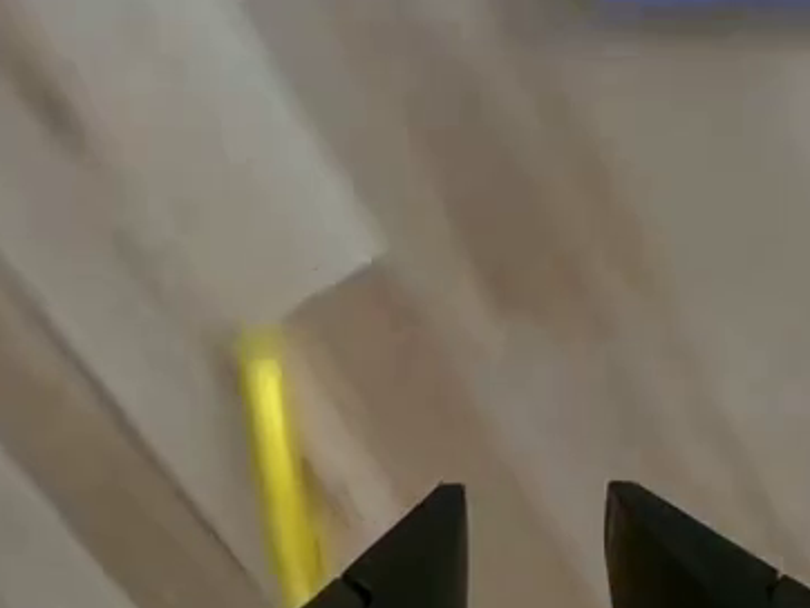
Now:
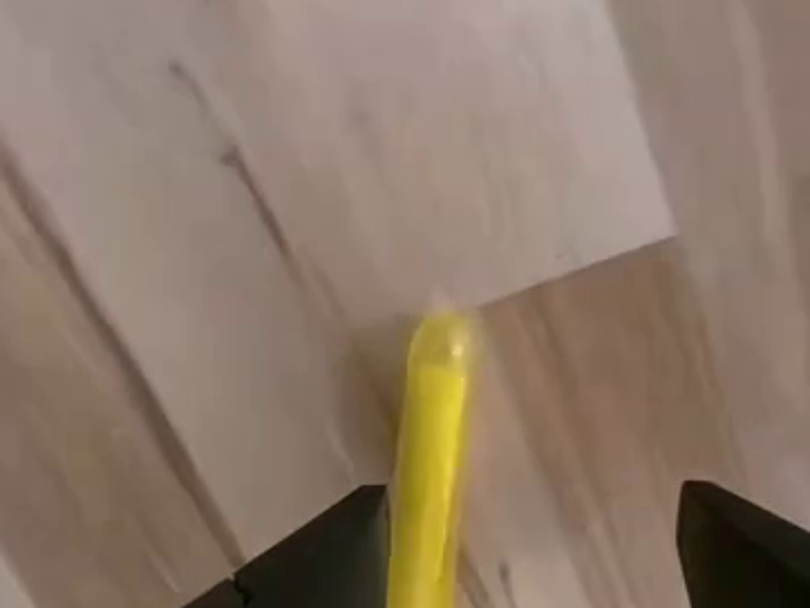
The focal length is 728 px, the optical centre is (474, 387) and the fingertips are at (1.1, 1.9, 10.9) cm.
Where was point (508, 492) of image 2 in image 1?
[330, 433]
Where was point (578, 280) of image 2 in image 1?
[335, 299]
